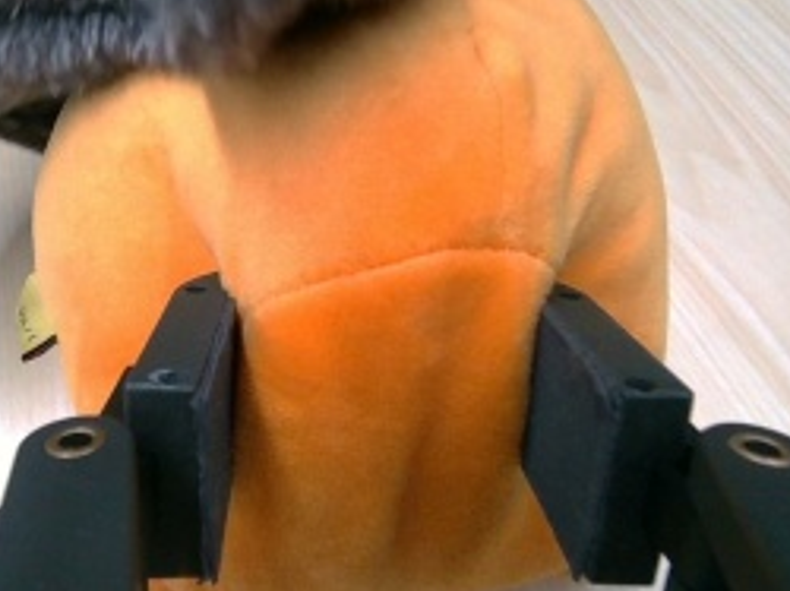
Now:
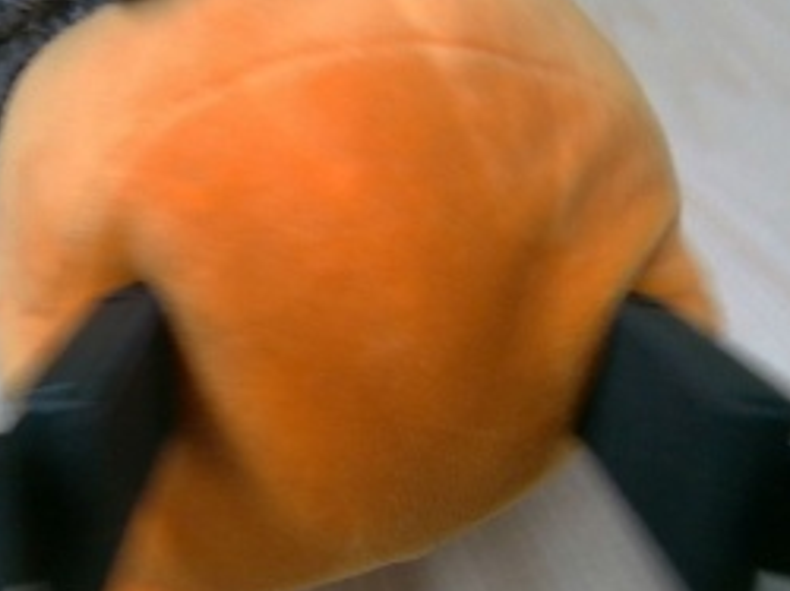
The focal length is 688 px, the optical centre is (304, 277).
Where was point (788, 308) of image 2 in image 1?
[761, 381]
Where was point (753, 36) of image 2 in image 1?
[750, 115]
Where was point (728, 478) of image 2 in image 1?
on the gripper
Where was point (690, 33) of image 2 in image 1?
[694, 102]
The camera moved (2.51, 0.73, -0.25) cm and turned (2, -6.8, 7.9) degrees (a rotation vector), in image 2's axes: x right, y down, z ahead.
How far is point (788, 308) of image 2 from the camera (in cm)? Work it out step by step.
In image 1: (761, 381)
Lens distortion: small
With the camera's turn undone = (761, 381) rotated by (-2, 6.8, -7.9) degrees = (905, 340)
Shift in x = 905 - 788 = 117 px
Pixels from centre = 905 - 304 = 601 px
Depth = (focal length · move right - pixels from centre · move ahead) / shift = (688 · 2.51 - 601 · (-0.25)) / 117 = (1726.88 - (-150.25)) / 117 = 1877.13 / 117 = 16.0 cm
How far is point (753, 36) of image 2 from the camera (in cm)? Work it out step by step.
In image 1: (750, 115)
Lens distortion: small
With the camera's turn undone = (750, 115) rotated by (-2, 6.8, -7.9) degrees = (843, 57)
Shift in x = 843 - 753 = 90 px
Pixels from centre = 843 - 304 = 539 px
Depth = (focal length · move right - pixels from centre · move ahead) / shift = (688 · 2.51 - 539 · (-0.25)) / 90 = (1726.88 - (-134.75)) / 90 = 1861.63 / 90 = 20.7 cm
